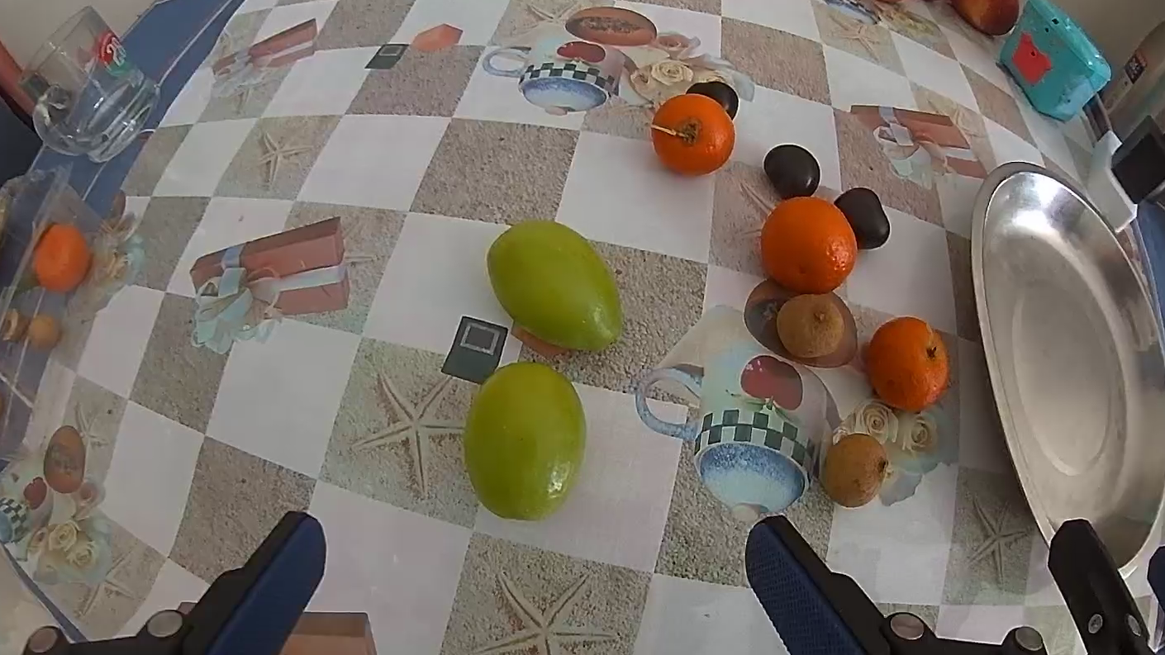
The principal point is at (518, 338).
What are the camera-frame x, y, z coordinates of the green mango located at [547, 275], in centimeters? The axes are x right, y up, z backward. 0.5, 3.1, -16.8
